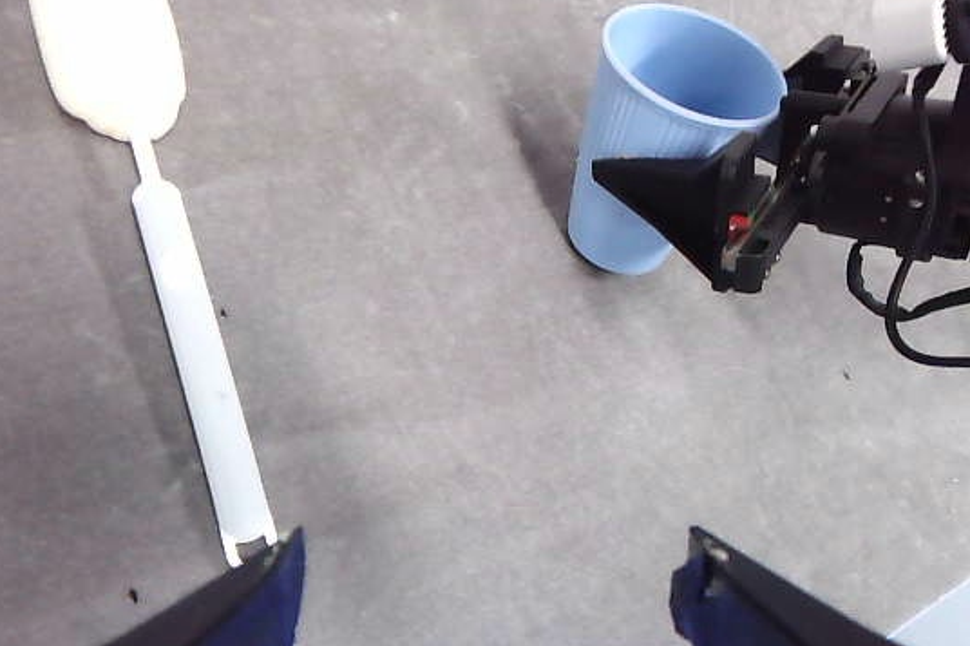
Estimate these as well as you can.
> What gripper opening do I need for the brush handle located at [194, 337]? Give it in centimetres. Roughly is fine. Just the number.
2
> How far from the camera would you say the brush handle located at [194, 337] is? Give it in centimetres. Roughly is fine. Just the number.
33
